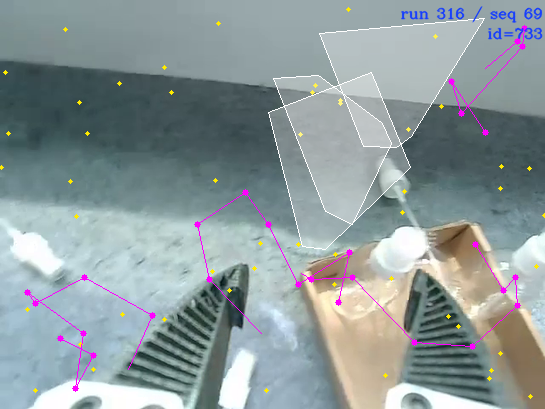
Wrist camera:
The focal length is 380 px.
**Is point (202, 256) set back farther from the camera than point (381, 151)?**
no

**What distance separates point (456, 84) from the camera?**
~40.0cm

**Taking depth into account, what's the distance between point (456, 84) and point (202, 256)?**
~30.9cm

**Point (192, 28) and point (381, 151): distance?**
~22.0cm

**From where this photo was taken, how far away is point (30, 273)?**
~32.1cm

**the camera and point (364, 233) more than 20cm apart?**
yes

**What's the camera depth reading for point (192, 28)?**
~36.5cm

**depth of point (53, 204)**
~35.0cm

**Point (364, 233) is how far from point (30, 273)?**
~28.9cm

